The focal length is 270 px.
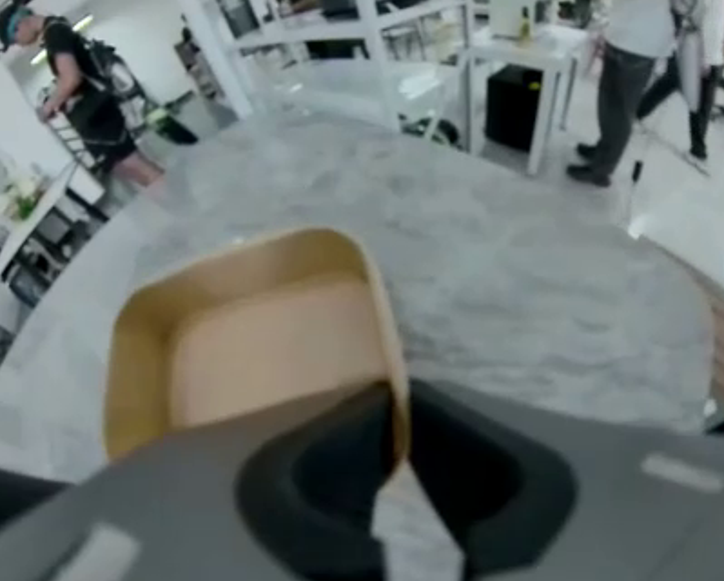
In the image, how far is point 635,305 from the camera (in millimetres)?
111

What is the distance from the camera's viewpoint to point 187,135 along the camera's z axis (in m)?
1.263

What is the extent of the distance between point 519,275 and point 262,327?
140 mm

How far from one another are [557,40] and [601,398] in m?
1.778

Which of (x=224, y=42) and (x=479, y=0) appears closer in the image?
(x=224, y=42)

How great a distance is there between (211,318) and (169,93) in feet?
19.880

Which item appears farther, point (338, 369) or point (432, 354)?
point (432, 354)

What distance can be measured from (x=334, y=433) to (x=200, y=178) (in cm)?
35.8

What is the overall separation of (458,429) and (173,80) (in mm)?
6164

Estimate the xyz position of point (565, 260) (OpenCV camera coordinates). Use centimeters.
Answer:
(12.2, -1.5, 13.7)

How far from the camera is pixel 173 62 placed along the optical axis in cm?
335.0

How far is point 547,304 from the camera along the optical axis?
0.428 ft

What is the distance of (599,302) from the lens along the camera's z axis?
0.393 feet

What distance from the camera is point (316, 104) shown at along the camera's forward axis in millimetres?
1240

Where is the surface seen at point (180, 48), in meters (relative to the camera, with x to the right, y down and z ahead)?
(-3.236, -3.888, 3.119)

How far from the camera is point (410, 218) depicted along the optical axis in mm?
186

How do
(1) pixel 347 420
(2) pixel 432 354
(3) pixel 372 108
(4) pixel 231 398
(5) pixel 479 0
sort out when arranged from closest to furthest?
1. (1) pixel 347 420
2. (4) pixel 231 398
3. (2) pixel 432 354
4. (3) pixel 372 108
5. (5) pixel 479 0

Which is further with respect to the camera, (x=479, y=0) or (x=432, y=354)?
(x=479, y=0)

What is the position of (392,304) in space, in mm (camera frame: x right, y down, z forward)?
(18, 8, 161)

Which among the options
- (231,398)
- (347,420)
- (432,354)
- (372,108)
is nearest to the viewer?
(347,420)

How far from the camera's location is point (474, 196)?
17.9 centimetres

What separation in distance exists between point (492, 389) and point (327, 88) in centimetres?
170.4

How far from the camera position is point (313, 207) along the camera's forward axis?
221 millimetres
